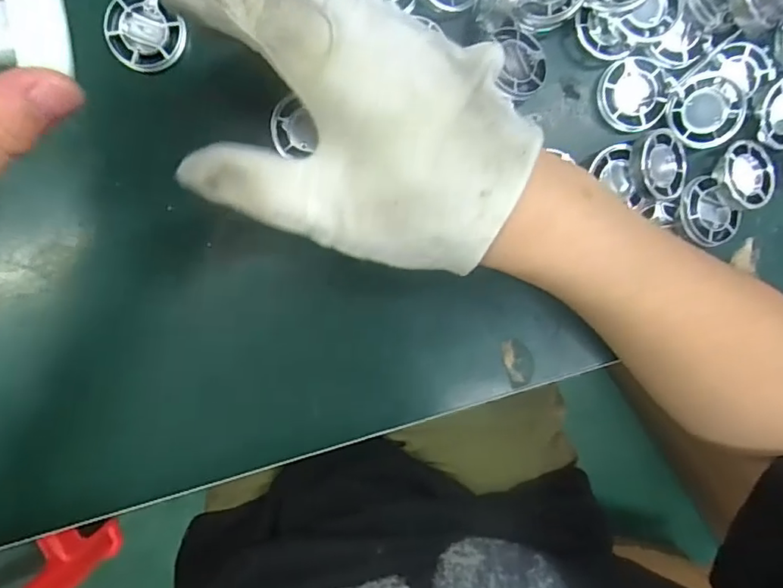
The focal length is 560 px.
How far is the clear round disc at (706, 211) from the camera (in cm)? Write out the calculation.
Opposite edges: (686, 185), (730, 239)
Physical size ≈ 3.9 cm
Size in the image = √((730 - 686)² + (239 - 185)²) = 70 px
Distance = focal length · physical size / size in the image = 560 · 3.9 / 70 = 31.2 cm
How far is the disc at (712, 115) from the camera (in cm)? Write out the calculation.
Opposite edges: (666, 111), (747, 111)
Physical size ≈ 4.5 cm
Size in the image = 747 - 666 = 81 px
Distance = focal length · physical size / size in the image = 560 · 4.5 / 81 = 31.1 cm
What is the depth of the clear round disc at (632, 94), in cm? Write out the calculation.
Opposite edges: (632, 56), (632, 133)
Physical size ≈ 4.3 cm
Size in the image = 133 - 56 = 77 px
Distance = focal length · physical size / size in the image = 560 · 4.3 / 77 = 31.3 cm
